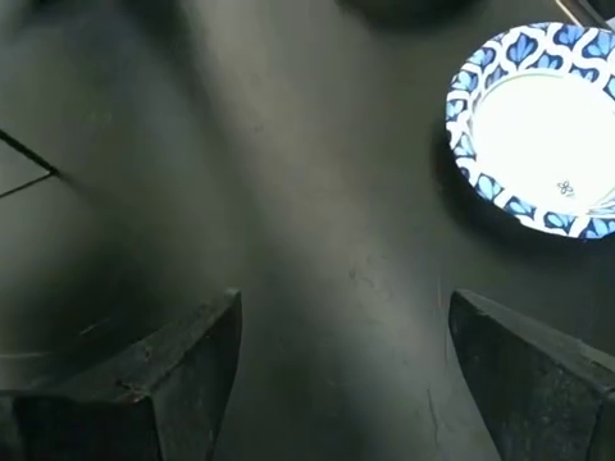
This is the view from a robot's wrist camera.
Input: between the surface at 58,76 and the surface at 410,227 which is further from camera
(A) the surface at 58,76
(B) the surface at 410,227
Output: A
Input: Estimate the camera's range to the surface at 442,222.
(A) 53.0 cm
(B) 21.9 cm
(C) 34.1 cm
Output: C
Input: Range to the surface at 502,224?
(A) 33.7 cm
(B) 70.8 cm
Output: A
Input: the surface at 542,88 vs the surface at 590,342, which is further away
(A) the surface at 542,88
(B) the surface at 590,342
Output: A
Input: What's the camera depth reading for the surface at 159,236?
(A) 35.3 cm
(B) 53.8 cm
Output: A
